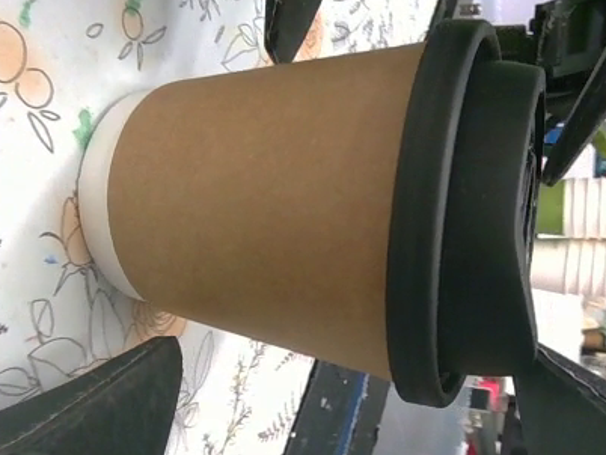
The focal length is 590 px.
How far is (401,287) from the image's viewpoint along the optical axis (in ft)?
0.34

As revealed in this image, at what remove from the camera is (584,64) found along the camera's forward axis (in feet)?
1.35

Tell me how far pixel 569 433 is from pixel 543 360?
0.068 ft

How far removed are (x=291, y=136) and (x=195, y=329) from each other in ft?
0.33

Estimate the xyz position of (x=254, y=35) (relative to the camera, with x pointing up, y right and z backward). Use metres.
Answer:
(0.070, -0.018, -0.227)

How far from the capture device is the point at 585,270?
803mm

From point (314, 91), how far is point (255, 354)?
138mm

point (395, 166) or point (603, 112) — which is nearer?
point (395, 166)

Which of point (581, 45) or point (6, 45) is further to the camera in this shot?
point (581, 45)

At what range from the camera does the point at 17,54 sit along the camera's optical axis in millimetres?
138

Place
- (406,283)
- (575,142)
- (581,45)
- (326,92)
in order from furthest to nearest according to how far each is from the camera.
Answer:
1. (581,45)
2. (575,142)
3. (326,92)
4. (406,283)

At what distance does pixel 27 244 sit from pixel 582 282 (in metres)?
0.82

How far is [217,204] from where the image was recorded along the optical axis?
12.8 cm

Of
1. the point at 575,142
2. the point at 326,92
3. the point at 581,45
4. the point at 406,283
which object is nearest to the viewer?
the point at 406,283

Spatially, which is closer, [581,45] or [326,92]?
[326,92]

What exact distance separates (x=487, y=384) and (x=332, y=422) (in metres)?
0.58

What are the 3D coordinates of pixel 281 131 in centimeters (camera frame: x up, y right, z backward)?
(1.9, -0.4, -12.4)

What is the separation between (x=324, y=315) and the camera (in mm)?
119

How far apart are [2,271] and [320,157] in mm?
76

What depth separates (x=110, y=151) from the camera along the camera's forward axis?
15.0 centimetres

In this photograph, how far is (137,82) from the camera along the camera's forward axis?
172 mm

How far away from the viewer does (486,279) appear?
0.10 meters

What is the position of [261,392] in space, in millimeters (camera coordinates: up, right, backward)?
(-69, -17, -243)
